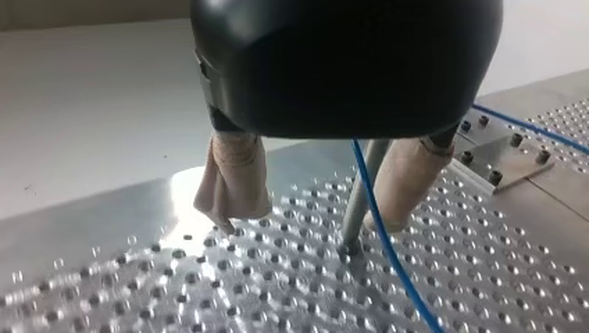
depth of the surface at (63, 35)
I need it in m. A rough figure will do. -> 2.0 m, roughly.
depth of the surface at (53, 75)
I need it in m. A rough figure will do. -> 1.7 m, roughly.
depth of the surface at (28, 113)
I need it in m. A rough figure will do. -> 1.5 m, roughly.
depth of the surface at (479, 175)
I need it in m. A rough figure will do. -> 0.4 m, roughly.
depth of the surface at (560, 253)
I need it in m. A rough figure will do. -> 0.3 m, roughly.
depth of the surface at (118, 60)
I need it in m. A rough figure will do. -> 1.9 m, roughly.
